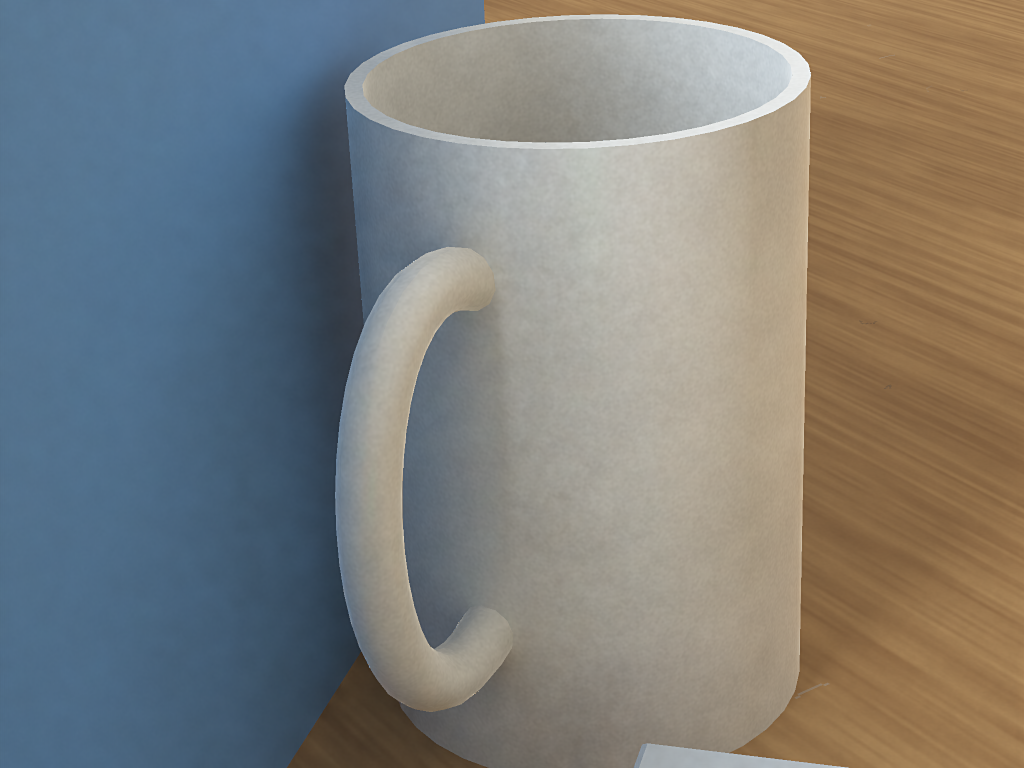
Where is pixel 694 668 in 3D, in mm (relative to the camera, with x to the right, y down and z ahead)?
(31, 48, 344)

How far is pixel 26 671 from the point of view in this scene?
264 millimetres

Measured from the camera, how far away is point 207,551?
317 millimetres

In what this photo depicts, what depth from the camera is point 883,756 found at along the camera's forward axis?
1.158 ft

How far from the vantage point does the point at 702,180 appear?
308mm

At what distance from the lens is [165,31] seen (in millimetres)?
289

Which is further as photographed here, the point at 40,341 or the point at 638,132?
the point at 638,132

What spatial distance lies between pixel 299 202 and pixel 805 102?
8.6cm

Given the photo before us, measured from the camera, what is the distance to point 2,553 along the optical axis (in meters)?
0.26

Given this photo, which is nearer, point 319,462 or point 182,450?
point 182,450

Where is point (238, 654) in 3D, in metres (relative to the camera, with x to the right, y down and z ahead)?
(-0.045, 0.044, 0.333)

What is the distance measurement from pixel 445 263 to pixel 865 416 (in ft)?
0.64

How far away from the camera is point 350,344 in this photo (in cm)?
37.2

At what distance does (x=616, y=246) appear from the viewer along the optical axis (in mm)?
308

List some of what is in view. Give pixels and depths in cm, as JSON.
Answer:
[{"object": "mug", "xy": [578, 385], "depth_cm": 31.8}]

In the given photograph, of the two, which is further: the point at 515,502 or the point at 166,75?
the point at 515,502

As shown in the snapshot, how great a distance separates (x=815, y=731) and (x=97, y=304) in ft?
0.52

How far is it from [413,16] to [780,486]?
0.391ft
